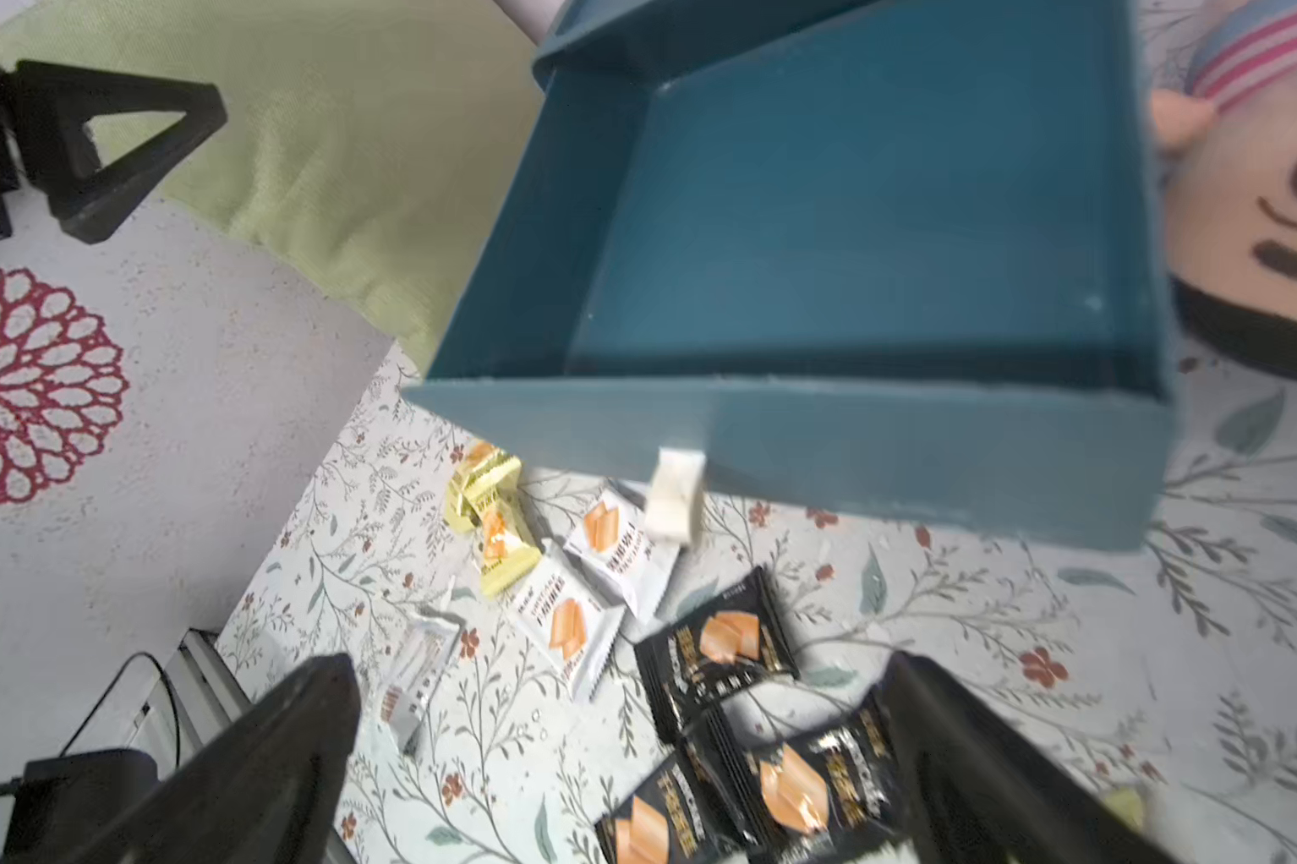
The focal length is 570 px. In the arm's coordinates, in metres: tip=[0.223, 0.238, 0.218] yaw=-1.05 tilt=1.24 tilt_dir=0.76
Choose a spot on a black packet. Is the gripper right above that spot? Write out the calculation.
Black packet: pixel (695, 669)
Spot straight below the gripper: (919, 805)
Gap right in the picture ≈ -0.086 m
Gap up in the picture ≈ 0.054 m
Picture right, in the arm's axes = (cos(yaw), sin(yaw)) = (cos(-1.05), sin(-1.05)) = (0.498, -0.867)
Picture up, in the arm's axes = (-sin(yaw), cos(yaw)) = (0.867, 0.498)
Move = gap right · picture right + gap up · picture up = -0.086 · (0.498, -0.867) + 0.054 · (0.867, 0.498) = (0.004, 0.101) m
New position = tip + move = (0.223, 0.238) + (0.004, 0.101) = (0.227, 0.339) m
Distance to move = √(0.004² + 0.101²) = 0.101 m
Lined up (within 0.02 m)? 0.101 ≥ 0.02, so no
